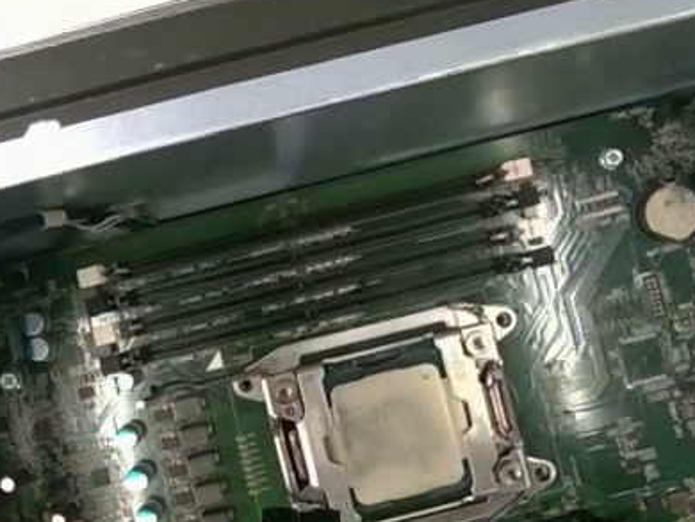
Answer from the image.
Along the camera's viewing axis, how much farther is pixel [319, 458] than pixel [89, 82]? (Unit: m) 0.143
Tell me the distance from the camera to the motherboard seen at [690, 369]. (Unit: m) 0.267
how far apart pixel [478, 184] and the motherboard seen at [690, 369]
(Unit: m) 0.101
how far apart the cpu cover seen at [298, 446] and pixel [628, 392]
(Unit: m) 0.119
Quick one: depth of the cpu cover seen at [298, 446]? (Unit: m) 0.245
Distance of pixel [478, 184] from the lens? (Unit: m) 0.256
